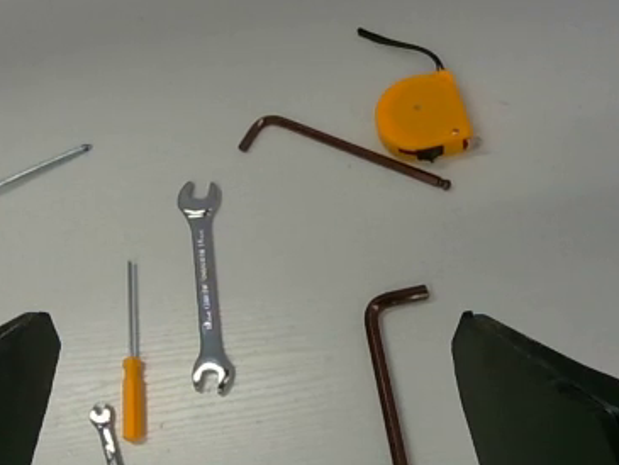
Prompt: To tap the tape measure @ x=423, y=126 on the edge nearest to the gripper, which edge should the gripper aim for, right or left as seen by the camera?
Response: Left

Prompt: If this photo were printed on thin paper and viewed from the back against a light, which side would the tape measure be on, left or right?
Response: Left

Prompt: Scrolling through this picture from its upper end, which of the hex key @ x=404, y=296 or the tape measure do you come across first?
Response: The tape measure

